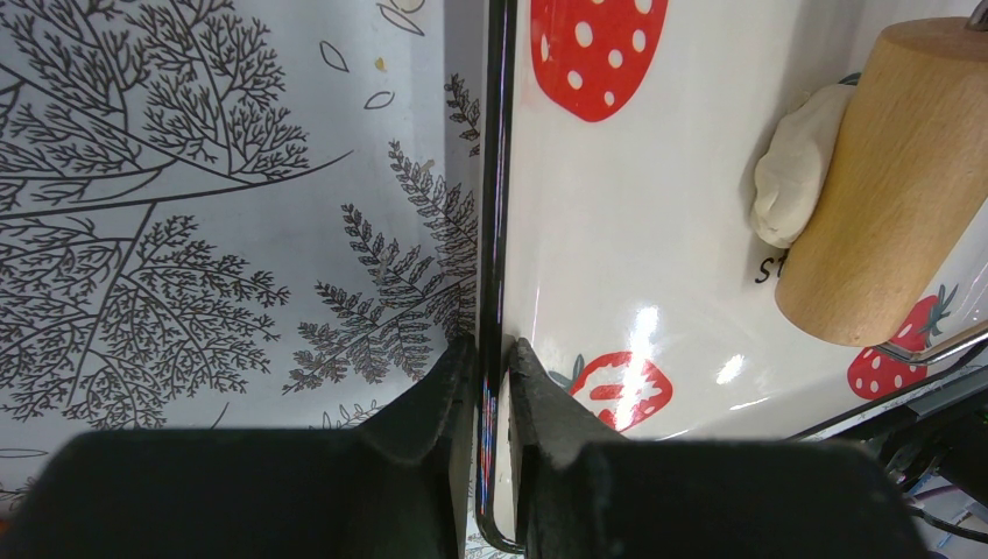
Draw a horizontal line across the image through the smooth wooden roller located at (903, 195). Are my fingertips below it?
Yes.
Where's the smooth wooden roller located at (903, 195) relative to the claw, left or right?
For the smooth wooden roller located at (903, 195), it's right.
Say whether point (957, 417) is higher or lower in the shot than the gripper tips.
In the shot, point (957, 417) appears lower than the gripper tips.
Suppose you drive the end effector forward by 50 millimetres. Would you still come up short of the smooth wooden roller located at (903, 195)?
no
